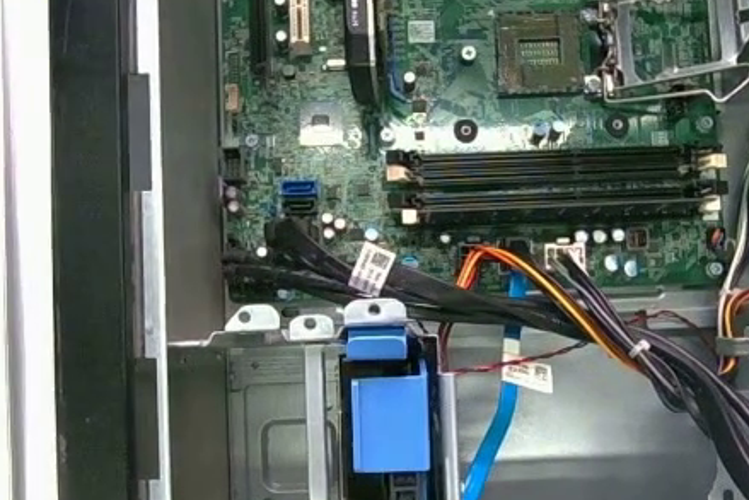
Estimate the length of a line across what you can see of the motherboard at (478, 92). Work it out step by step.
Real span: about 23.5 cm
Endpoints: (222, 92), (710, 92)
Span in pixels = 710 - 222 = 488 px
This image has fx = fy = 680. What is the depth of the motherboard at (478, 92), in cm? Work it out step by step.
Distance = focal length * real span / span in pixels = 680 * 23.5 / 488 = 32.7 cm
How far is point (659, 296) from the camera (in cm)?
33.5
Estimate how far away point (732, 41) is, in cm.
31.2
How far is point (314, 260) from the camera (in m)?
0.271
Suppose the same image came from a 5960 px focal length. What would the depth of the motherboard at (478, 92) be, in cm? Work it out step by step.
Distance = focal length * real span / span in pixels = 5960 * 23.5 / 488 = 287.0 cm
